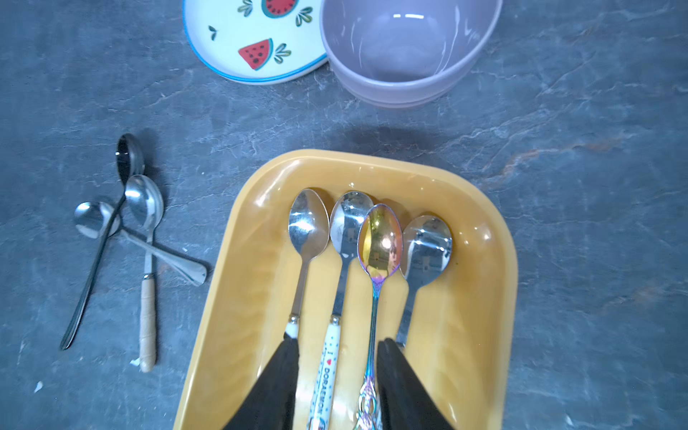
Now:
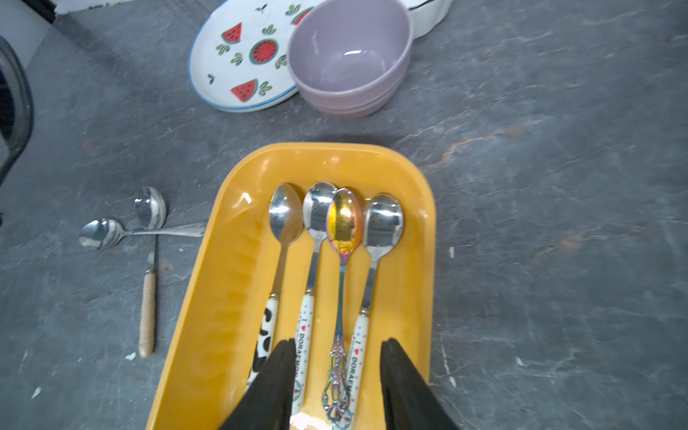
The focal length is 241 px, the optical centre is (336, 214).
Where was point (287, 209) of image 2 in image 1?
[311, 219]
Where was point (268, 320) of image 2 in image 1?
hidden
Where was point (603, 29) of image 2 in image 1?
out of view
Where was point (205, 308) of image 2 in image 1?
[219, 341]
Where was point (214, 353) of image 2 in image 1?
[230, 383]
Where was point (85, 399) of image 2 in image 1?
[91, 400]
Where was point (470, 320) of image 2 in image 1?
[518, 369]
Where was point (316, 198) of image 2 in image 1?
[349, 216]
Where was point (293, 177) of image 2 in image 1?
[319, 182]
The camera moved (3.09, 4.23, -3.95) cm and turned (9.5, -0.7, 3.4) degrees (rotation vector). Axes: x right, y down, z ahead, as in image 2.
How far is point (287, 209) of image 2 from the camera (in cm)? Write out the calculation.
In image 1: (311, 219)
Lens distortion: small
Without the rotation = (311, 219) rotated by (-9.5, 0.7, -3.4) degrees = (315, 261)
Shift in y = 261 - 209 = 52 px
Pixels from centre = 261 - 214 = 47 px
Depth = (focal length × move down - pixels from centre × move ahead) / shift = (241 × 4.23 - 47 × (-3.95)) / 52 = (1019.43 - (-185.65)) / 52 = 1205.08 / 52 = 23.2 cm
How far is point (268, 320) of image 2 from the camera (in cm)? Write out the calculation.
In image 1: hidden, so can't triangulate
Estimated depth ≈ 20.8 cm
